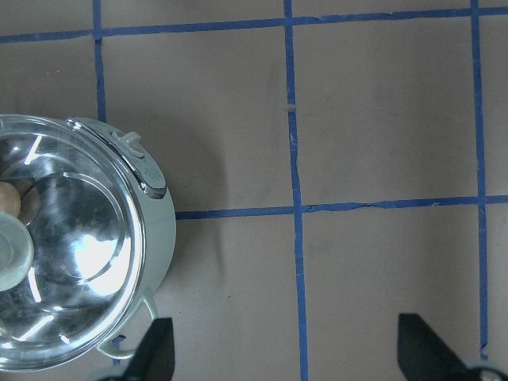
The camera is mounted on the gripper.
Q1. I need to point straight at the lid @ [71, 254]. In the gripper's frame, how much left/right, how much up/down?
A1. left by 0.230 m and down by 0.042 m

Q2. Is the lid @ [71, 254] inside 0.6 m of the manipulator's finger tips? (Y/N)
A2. Y

